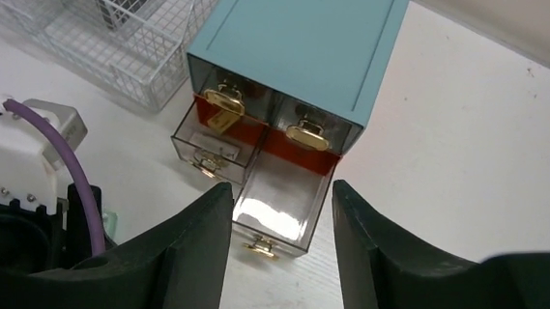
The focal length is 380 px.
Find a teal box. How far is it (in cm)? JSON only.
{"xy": [290, 52], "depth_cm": 33.1}
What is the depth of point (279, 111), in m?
0.34
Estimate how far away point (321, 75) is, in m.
0.33
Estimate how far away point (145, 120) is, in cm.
44.1
